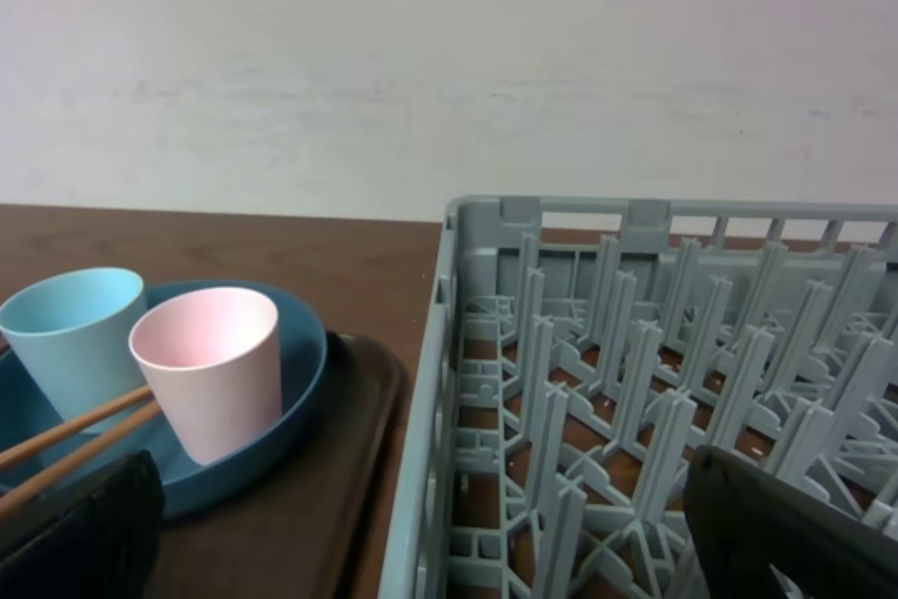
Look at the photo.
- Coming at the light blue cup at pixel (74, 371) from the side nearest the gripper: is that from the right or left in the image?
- Right.
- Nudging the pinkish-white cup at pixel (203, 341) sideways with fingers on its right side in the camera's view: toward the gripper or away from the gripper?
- Away from the gripper.
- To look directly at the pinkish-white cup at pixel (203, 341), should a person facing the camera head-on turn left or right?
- Right.
